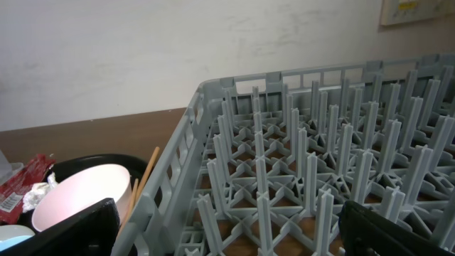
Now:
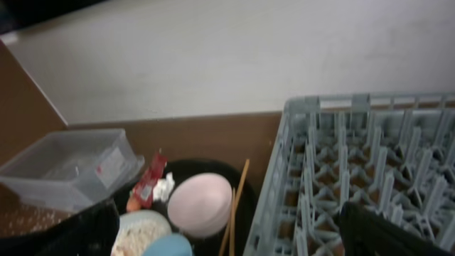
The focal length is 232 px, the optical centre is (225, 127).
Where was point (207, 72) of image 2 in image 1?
[113, 61]
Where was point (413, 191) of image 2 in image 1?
[328, 155]
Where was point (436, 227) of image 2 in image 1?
[350, 183]
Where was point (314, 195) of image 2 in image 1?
[231, 173]
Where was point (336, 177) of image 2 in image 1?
[255, 153]
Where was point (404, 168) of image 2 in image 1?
[319, 137]
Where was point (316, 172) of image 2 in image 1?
[234, 151]
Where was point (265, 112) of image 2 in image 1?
[184, 106]
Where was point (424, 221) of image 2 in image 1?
[340, 179]
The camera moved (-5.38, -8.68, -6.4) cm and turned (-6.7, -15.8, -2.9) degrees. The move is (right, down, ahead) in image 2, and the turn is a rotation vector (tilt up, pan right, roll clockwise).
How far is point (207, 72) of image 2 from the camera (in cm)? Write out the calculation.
In image 1: (113, 61)
Lens distortion: small
With the camera's turn undone = (113, 61) rotated by (6.7, 15.8, 2.9) degrees = (185, 34)
Disparity in y = 34 - 72 = -38 px
Pixels from centre = 34 - 127 = -93 px
Depth = (focal length * move down - pixels from centre * move ahead) / disparity = (232 * (-8.68) - (-93) * (-6.4)) / (-38) = (-2013.76 - 595.2) / (-38) = -2608.96 / (-38) = 68.7 cm
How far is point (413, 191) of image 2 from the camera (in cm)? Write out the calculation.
In image 1: (328, 155)
Lens distortion: small
With the camera's turn undone = (328, 155) rotated by (6.7, 15.8, 2.9) degrees = (415, 138)
Disparity in y = 138 - 191 = -53 px
Pixels from centre = 138 - 127 = 11 px
Depth = (focal length * move down - pixels from centre * move ahead) / disparity = (232 * (-8.68) - 11 * (-6.4)) / (-53) = (-2013.76 - (-70.4)) / (-53) = -1943.36 / (-53) = 36.7 cm
